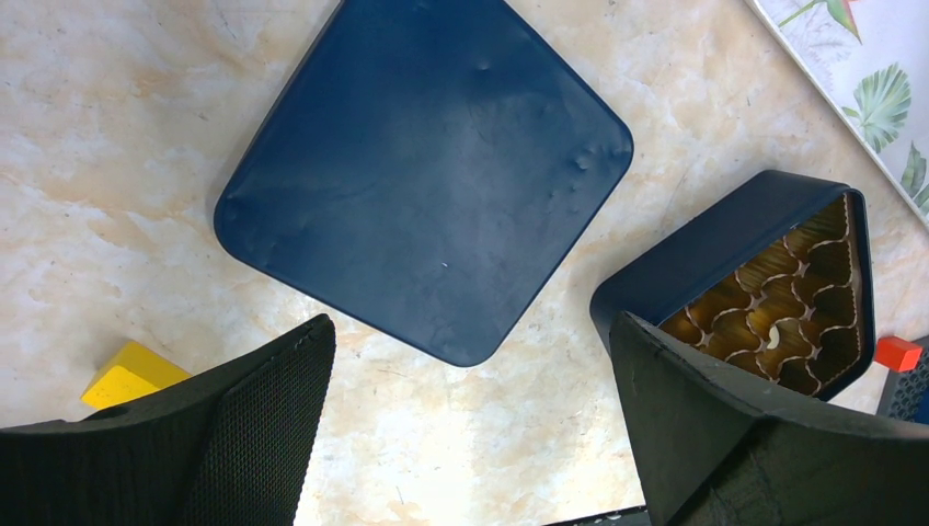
Query: Can you tell me which way the gripper should slide sideways to line up with the leaf-print tray at column 856, row 43?
Result: right
Query: Which lateral side of the fingertips, as seen in the photo, is the blue lid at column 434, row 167 on?
Result: left
Query: Would a 5.8cm advance along the gripper axis leave the fingertips short of the level of the blue lid?
Result: yes
Query: If someone slid the leaf-print tray at column 856, row 43 over to the blue lid, would it travel up or down in the frame?
Result: down
